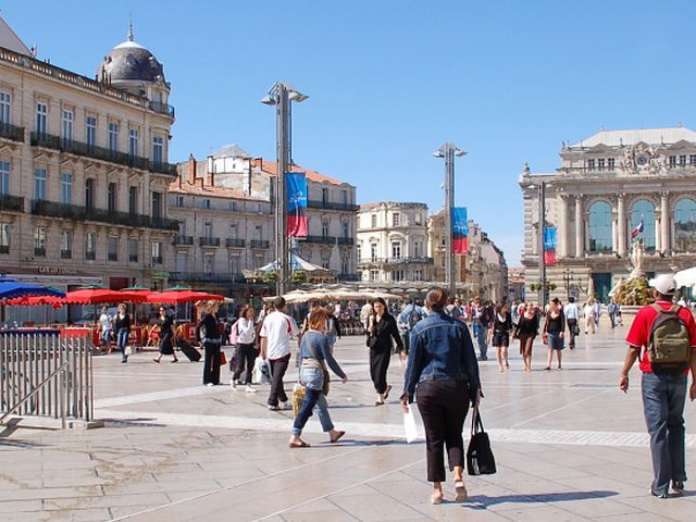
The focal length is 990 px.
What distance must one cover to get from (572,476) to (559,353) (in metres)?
13.2

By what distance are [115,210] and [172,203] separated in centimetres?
1915

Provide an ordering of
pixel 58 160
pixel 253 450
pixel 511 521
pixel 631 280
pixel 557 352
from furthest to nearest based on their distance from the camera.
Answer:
pixel 631 280 → pixel 58 160 → pixel 557 352 → pixel 253 450 → pixel 511 521

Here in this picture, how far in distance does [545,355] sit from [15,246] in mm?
23427

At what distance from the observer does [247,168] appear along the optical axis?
76507mm

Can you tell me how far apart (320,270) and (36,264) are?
481 inches

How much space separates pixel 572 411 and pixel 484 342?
12343mm

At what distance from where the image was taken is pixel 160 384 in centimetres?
1796

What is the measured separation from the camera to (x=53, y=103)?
4246 cm

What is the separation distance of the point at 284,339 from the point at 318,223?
6674cm

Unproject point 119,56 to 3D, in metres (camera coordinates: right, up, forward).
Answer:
(-12.37, 11.08, 53.19)

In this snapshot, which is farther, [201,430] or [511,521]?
[201,430]

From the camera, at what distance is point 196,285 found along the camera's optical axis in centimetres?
6607

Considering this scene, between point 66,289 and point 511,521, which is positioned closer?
point 511,521

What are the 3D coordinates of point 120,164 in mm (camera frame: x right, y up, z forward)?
(-10712, 4523, 46263)

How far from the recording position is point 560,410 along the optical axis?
43.3 feet

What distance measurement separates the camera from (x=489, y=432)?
11195mm

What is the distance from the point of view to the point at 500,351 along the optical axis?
20936 mm

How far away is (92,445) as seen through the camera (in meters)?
10.4

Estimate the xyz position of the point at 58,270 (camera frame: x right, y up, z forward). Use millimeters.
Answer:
(-12471, -398, 42278)

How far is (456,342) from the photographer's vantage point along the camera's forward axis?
7187mm

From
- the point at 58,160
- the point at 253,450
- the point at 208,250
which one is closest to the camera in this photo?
the point at 253,450

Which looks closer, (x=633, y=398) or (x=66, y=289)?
(x=633, y=398)
